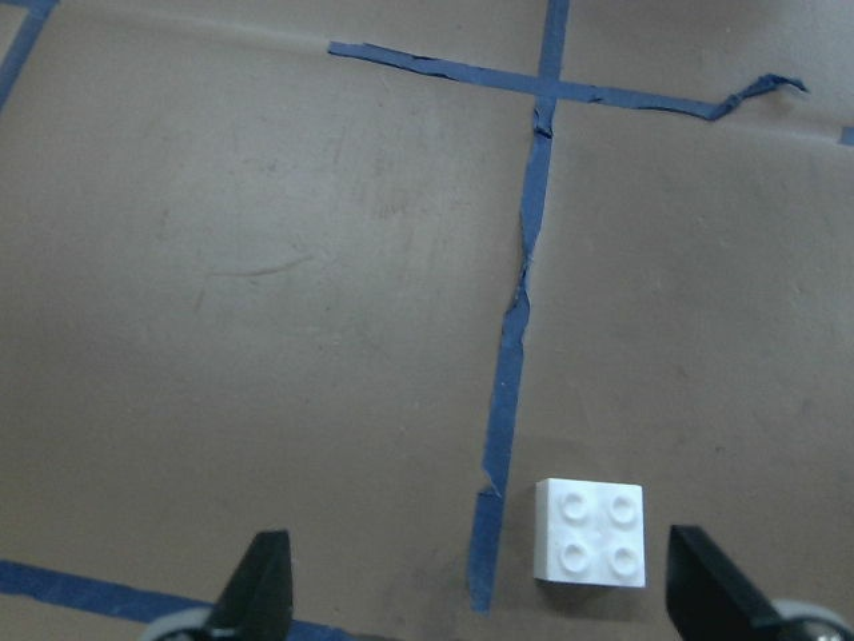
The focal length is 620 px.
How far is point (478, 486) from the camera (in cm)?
22.2
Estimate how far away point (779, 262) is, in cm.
25.6
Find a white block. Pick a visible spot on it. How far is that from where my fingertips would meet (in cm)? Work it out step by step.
Where the fingertips would meet: pixel (476, 548), depth: about 16.0 cm
White block: pixel (589, 521), depth: about 20.0 cm
Forward = object depth - fingertip depth = 20.0 - 16.0 = 4.0 cm
Right of the fingertips: about 3.9 cm
Down from the fingertips: about 0.6 cm
Total distance = sqrt(forward^2 + right^2 + down^2) = sqrt(4.0^2 + 3.9^2 + 0.6^2) = 5.6 cm
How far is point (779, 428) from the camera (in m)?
0.23
